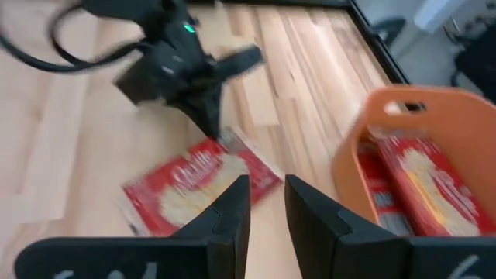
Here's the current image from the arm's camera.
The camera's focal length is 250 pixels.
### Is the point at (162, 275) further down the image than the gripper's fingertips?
Yes

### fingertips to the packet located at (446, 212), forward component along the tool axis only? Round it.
14 cm

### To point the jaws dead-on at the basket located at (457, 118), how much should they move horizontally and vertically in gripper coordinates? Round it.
Right by 26 cm, down by 3 cm

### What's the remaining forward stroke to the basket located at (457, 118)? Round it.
21 cm

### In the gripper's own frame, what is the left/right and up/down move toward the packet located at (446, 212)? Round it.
Right by 22 cm, down by 12 cm

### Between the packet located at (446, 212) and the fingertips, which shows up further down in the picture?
The packet located at (446, 212)

